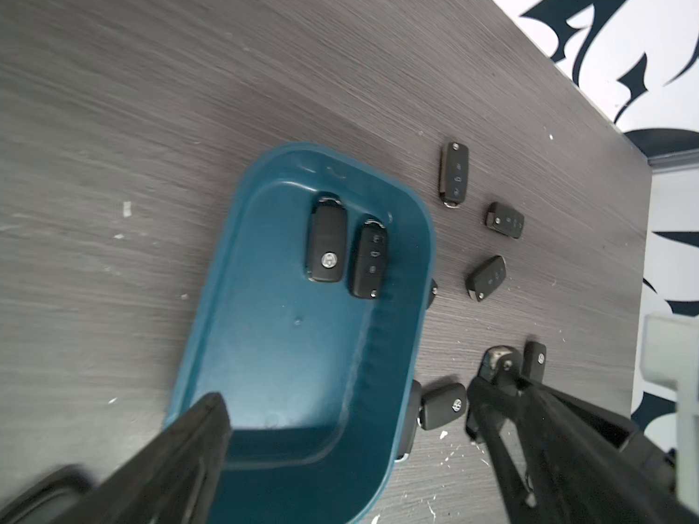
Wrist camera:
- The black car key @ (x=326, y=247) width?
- approximately 3.3 cm
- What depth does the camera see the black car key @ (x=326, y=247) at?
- approximately 26.5 cm
